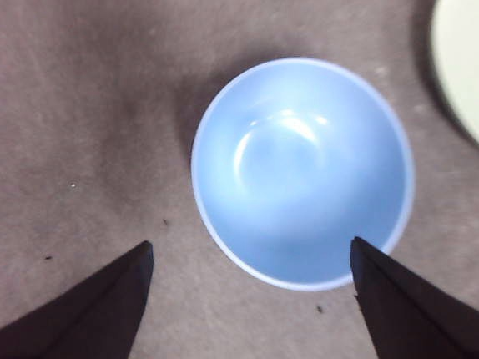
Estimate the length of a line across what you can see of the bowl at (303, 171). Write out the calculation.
Actual size ≈ 13.9 cm
Opposite edges: (213, 240), (390, 106)
Size in the image = √((390 − 213)² + (240 − 106)²) = 222 px
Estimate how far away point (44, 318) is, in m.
0.078
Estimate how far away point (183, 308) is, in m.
0.252
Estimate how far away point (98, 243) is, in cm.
24.6
